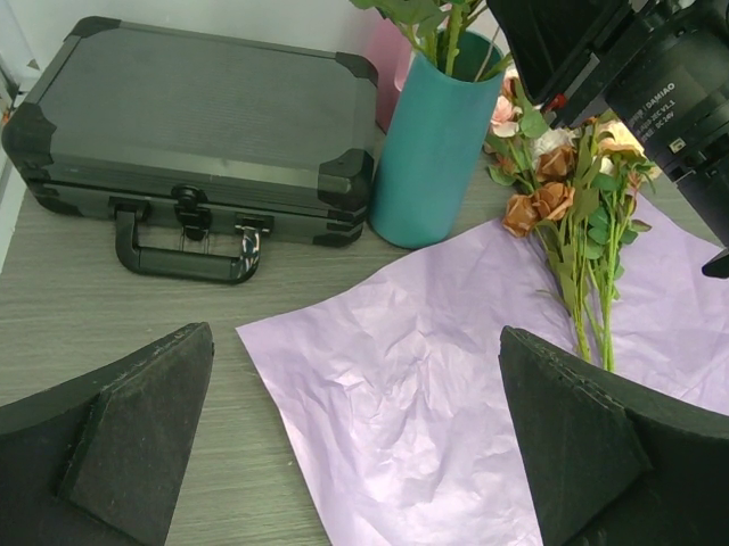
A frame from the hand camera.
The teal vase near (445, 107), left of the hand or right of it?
right

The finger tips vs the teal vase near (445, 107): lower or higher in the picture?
Lower.

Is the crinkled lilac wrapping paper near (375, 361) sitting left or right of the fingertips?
right

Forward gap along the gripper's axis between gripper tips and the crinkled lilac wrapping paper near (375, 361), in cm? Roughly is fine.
15

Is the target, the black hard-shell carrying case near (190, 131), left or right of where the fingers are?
left

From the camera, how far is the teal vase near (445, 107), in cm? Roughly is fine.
39

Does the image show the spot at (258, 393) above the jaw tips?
No.

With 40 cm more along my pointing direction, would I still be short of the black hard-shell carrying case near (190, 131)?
No.

